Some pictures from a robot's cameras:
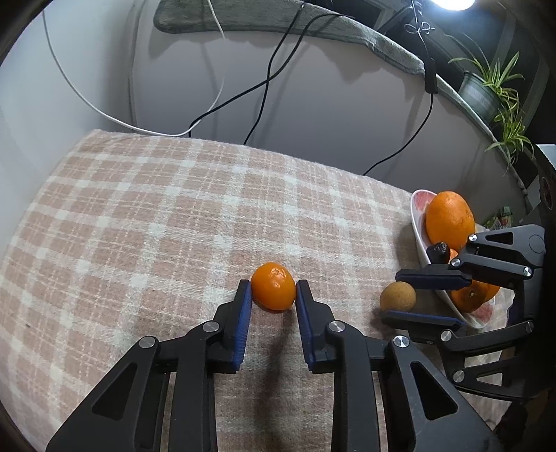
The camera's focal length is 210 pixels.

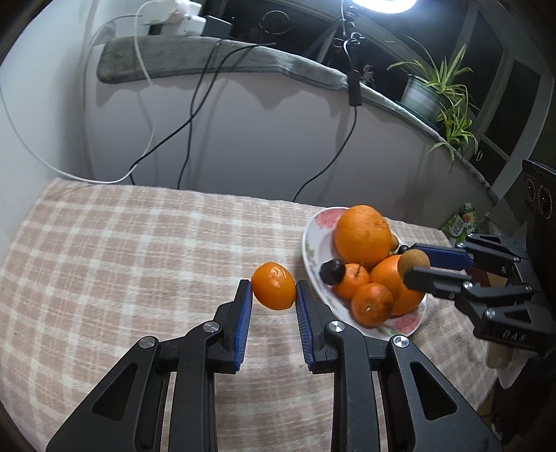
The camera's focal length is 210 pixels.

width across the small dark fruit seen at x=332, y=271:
2 centimeters
